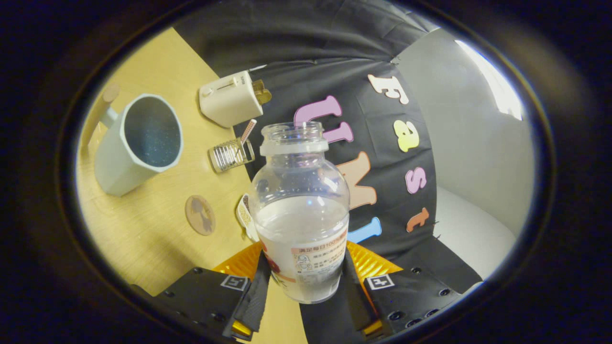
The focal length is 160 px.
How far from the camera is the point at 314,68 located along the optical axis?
2.387 ft

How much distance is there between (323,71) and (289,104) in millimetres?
359

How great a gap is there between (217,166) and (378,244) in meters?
1.10

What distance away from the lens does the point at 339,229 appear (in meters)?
0.09

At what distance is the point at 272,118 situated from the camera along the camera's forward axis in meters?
0.75

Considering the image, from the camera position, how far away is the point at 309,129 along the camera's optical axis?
0.278 feet

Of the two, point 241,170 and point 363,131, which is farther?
point 363,131

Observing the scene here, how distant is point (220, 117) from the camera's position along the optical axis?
0.36 metres

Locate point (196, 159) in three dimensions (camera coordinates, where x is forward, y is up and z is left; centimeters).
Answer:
(27.1, 4.5, 24.2)

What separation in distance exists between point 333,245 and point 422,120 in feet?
4.55

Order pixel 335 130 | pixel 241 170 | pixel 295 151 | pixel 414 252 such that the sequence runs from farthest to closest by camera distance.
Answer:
pixel 414 252 > pixel 335 130 > pixel 241 170 > pixel 295 151

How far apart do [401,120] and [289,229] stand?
1163 millimetres

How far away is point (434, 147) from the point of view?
1.04 metres

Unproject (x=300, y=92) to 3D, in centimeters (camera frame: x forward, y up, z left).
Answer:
(75.1, 54.4, 4.9)

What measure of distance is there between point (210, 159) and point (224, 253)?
0.838 ft

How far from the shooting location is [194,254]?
0.15 meters

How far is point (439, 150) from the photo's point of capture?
1019mm

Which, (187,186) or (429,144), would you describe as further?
(429,144)

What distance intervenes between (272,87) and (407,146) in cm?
97.5

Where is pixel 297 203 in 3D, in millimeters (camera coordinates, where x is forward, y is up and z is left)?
(83, -16, 6)

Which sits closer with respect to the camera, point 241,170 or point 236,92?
point 236,92

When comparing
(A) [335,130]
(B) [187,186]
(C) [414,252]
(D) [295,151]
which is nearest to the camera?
(D) [295,151]

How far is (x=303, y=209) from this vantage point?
0.273ft
